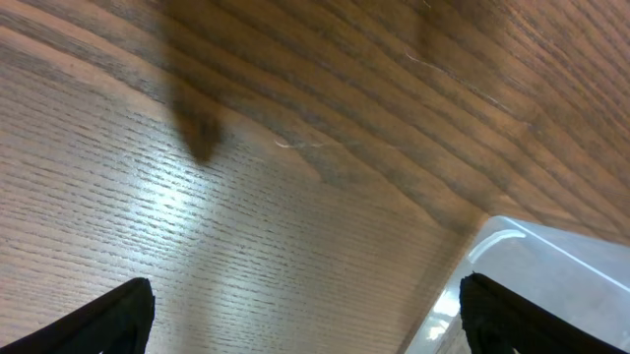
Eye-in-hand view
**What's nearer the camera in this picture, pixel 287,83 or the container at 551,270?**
pixel 287,83

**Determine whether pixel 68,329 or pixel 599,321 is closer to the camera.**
pixel 68,329

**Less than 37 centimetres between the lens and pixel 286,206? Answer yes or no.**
yes

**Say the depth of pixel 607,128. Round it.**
18 centimetres

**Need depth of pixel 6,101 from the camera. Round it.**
12 centimetres

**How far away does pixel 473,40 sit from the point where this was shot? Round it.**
14 centimetres

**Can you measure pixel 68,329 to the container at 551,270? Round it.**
27 centimetres

